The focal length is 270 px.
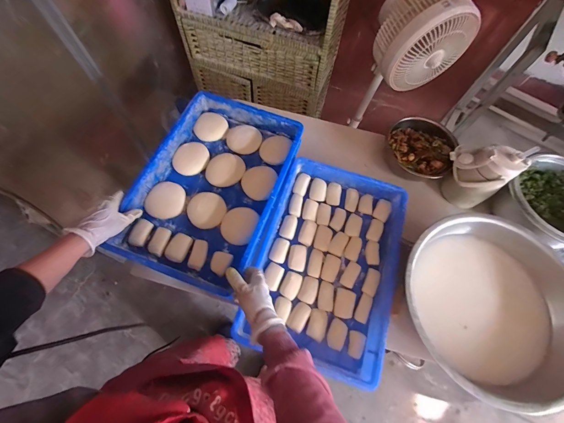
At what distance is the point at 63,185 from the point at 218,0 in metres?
0.932

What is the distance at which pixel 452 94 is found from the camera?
117.0 centimetres

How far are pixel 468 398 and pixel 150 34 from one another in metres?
2.144

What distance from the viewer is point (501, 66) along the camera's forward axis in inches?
54.60

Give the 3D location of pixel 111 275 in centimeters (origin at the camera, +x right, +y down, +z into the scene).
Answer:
(-86.5, 32.6, 134.5)

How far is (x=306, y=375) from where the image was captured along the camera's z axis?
36.7 cm

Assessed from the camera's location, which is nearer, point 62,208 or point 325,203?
point 325,203

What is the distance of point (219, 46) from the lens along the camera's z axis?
104.1 cm

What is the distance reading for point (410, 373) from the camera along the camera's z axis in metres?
1.270

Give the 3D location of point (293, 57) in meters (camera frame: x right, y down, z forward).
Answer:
(0.041, -0.558, 0.965)

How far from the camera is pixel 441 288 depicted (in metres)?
0.621

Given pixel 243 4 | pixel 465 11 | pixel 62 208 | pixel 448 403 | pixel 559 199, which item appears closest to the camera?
pixel 465 11

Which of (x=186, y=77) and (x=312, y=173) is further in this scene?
(x=186, y=77)

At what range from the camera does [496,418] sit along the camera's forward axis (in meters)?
1.199

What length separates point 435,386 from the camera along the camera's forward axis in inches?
49.53

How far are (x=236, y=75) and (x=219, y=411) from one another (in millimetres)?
1136

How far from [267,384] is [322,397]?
85mm

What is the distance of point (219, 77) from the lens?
1162mm

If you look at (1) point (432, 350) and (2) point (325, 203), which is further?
(2) point (325, 203)

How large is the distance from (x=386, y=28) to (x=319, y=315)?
786 millimetres

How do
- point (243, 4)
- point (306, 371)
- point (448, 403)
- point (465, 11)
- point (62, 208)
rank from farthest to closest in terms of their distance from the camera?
point (448, 403), point (62, 208), point (243, 4), point (465, 11), point (306, 371)

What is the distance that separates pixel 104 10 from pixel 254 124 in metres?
0.844

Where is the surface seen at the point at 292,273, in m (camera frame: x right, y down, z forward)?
(0.026, 0.150, 0.642)
